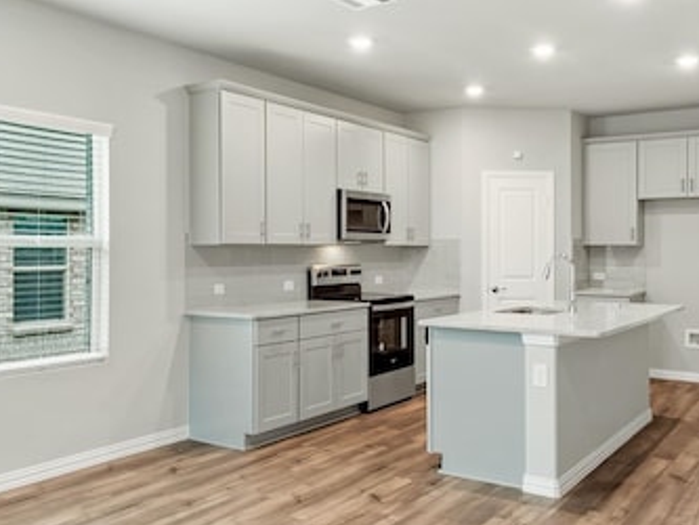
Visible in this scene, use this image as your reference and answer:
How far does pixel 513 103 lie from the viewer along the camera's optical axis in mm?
7305

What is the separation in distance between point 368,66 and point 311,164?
34.5 inches

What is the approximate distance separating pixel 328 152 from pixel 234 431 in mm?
2337

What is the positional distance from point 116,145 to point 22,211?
29.8 inches

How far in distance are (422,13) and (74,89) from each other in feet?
7.00

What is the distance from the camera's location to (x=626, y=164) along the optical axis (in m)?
7.62

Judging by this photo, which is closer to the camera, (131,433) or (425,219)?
(131,433)

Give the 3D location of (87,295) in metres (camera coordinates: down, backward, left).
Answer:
(0.20, -4.64, 1.61)

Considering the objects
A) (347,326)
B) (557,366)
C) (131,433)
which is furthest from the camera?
(347,326)

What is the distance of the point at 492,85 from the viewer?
21.3 ft

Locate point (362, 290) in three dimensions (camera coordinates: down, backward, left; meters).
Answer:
(0.26, -7.02, -0.11)

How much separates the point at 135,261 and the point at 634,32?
3.53 m

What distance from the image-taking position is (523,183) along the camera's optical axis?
7.51m

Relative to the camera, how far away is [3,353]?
13.7 feet

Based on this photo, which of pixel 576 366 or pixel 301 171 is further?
pixel 301 171

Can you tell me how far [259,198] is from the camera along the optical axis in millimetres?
5396

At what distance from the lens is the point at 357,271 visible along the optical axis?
22.5 feet

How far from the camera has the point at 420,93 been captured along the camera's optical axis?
6.84m

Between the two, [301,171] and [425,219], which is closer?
[301,171]

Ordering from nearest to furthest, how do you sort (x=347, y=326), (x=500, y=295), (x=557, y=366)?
1. (x=557, y=366)
2. (x=347, y=326)
3. (x=500, y=295)

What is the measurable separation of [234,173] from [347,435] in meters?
2.00

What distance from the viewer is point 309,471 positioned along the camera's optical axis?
452cm

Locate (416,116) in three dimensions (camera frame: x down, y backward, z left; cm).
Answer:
(-150, -774, -69)
